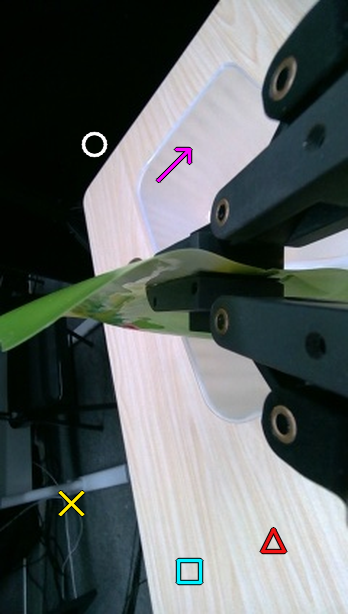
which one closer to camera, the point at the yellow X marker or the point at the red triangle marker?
point at the red triangle marker
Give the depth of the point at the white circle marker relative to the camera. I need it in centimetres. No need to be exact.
101
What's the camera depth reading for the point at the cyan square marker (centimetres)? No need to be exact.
29
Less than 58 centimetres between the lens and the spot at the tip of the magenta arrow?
yes
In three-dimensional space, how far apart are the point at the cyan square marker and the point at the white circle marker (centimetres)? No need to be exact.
109
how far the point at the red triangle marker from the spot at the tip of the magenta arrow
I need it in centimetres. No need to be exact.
33
